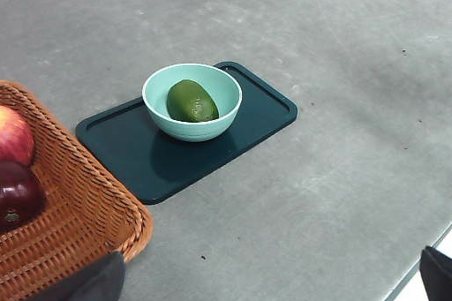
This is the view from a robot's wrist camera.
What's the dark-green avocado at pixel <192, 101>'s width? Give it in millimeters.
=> Approximately 59 millimeters
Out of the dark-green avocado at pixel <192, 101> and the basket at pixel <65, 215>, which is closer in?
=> The basket
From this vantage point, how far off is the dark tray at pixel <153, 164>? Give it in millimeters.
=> Approximately 488 millimeters
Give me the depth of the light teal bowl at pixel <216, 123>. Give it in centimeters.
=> Approximately 48.9 centimeters
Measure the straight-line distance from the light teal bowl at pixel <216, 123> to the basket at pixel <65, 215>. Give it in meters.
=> Approximately 0.193 meters
